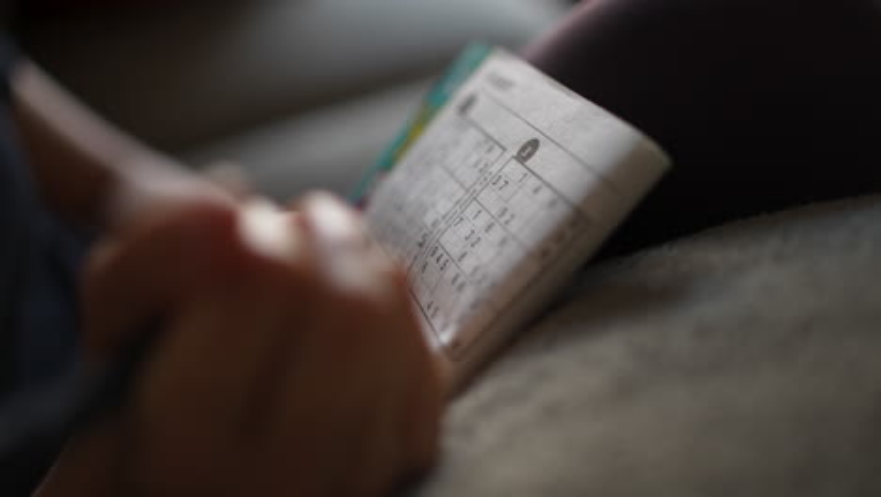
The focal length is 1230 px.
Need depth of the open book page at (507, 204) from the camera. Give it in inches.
22.9in
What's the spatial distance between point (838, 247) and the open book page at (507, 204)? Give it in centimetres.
15.2cm
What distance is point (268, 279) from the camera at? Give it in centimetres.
42.1cm
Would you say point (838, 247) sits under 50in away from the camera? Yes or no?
yes
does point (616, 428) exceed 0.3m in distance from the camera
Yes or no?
yes
